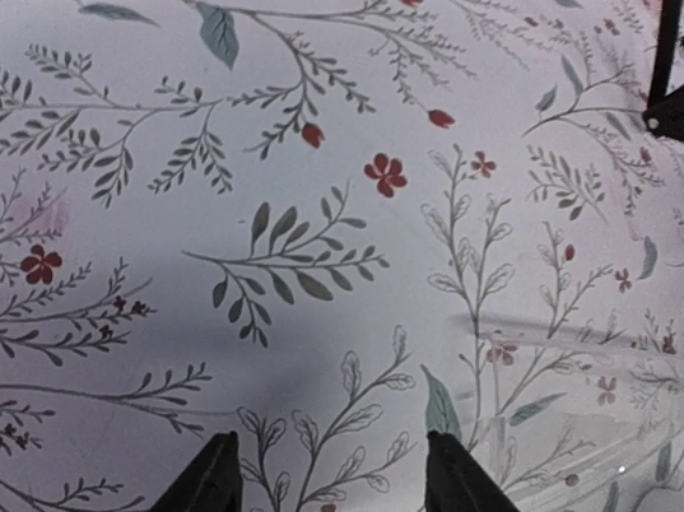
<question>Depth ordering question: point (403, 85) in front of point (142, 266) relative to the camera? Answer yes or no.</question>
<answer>no</answer>
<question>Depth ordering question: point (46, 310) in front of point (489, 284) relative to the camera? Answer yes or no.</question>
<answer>yes</answer>
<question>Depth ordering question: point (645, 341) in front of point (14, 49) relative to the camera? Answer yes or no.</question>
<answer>no</answer>
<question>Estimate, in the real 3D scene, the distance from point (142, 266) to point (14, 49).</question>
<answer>~117 millimeters</answer>
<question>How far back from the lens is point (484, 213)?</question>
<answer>~168 millimeters</answer>
